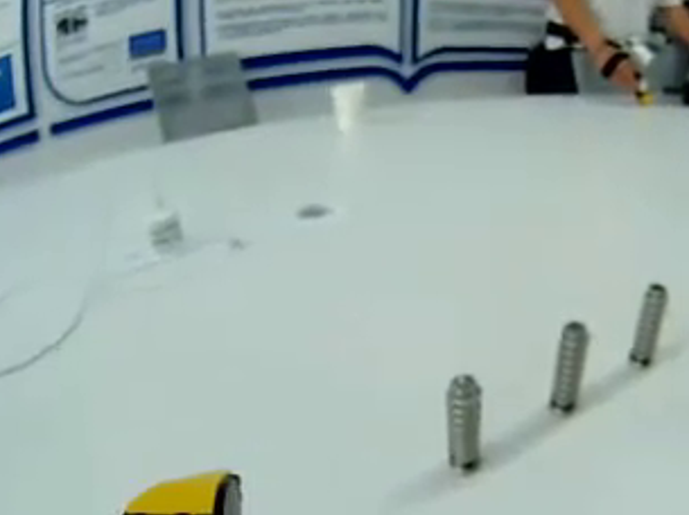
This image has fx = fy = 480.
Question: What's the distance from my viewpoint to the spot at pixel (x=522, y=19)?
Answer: about 90.7 inches

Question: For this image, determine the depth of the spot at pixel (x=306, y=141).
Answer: about 34.6 inches

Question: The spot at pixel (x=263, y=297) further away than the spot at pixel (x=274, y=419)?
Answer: yes

